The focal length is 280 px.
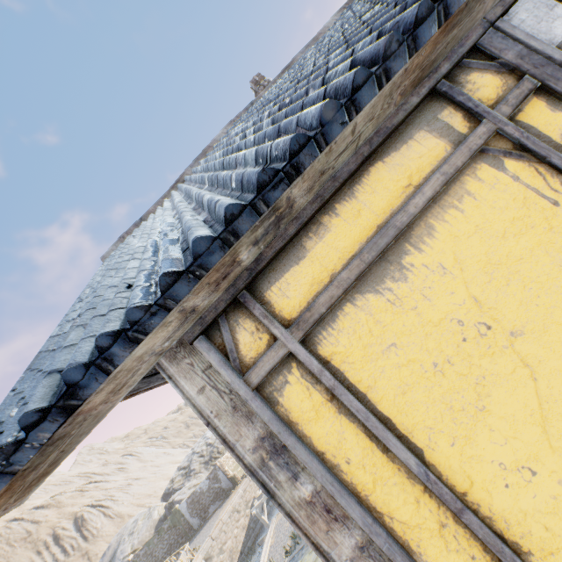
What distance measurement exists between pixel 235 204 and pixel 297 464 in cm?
141

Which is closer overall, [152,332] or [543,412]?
[152,332]

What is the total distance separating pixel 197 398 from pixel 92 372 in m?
0.66

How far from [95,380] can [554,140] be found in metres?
2.70

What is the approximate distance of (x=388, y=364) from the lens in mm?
1562

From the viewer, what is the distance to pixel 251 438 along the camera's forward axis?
160cm

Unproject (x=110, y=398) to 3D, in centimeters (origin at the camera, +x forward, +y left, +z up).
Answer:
(141, 85, -59)

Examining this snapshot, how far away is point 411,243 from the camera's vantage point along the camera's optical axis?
1.64 m

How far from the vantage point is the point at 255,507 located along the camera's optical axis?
2027 cm

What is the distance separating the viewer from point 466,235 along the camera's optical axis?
1.61 metres

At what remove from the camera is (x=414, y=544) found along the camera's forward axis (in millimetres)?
1420

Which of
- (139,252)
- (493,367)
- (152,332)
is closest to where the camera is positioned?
(152,332)

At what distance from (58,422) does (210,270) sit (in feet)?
2.88

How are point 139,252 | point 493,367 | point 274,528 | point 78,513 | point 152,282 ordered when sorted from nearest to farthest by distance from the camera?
point 152,282 < point 493,367 < point 139,252 < point 274,528 < point 78,513

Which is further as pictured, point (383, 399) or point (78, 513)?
point (78, 513)

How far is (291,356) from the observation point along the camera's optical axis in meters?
1.64

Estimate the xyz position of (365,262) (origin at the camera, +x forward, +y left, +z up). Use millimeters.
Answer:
(1632, -492, 110)

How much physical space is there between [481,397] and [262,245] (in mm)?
1408

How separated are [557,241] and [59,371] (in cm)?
262

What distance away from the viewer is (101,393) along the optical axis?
4.22 ft

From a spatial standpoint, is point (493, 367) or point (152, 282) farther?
point (493, 367)

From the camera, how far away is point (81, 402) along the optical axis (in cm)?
117

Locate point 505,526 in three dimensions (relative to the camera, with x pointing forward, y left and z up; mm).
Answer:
(1382, -1103, -1207)
